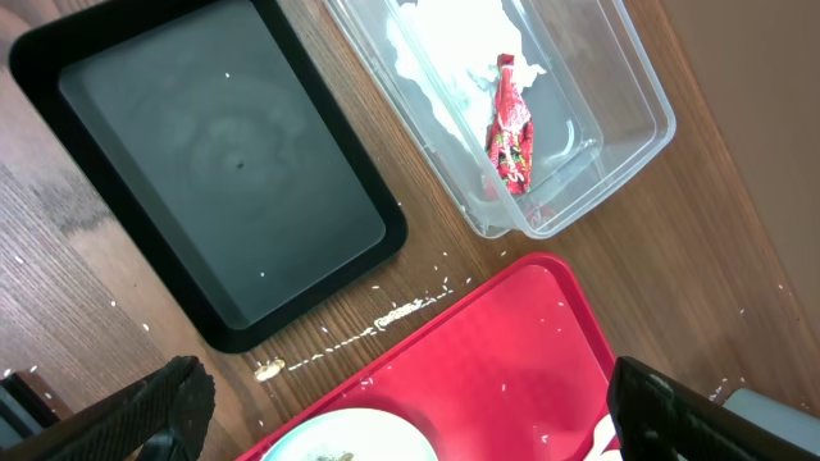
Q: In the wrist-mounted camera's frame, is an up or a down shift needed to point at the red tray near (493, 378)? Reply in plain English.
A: That's a move down.
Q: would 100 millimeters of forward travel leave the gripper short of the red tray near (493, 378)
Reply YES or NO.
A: YES
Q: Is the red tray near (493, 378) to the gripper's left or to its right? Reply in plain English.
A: That's right.
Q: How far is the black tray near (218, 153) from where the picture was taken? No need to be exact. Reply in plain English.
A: About 353 millimeters.
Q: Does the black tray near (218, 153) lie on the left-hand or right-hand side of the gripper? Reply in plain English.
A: I'd say left.
